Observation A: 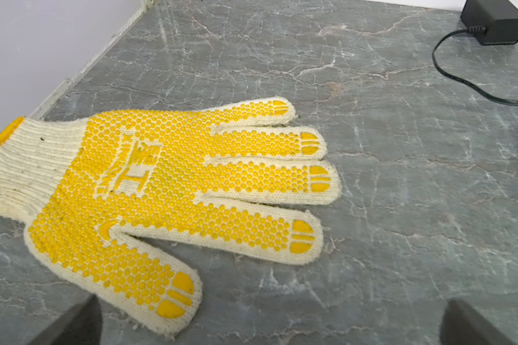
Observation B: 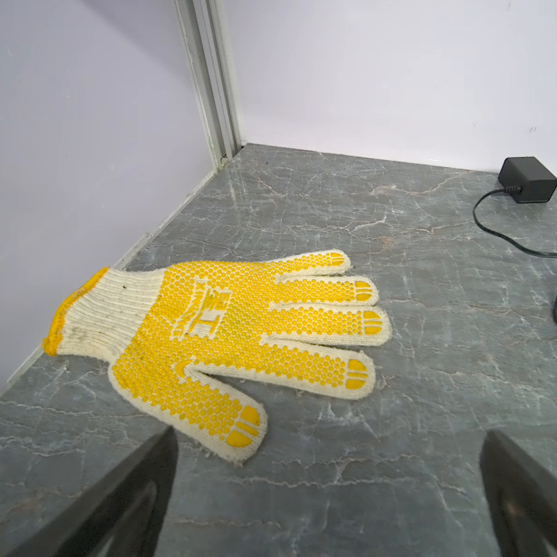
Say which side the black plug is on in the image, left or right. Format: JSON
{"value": "right"}
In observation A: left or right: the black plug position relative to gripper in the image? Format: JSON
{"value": "right"}
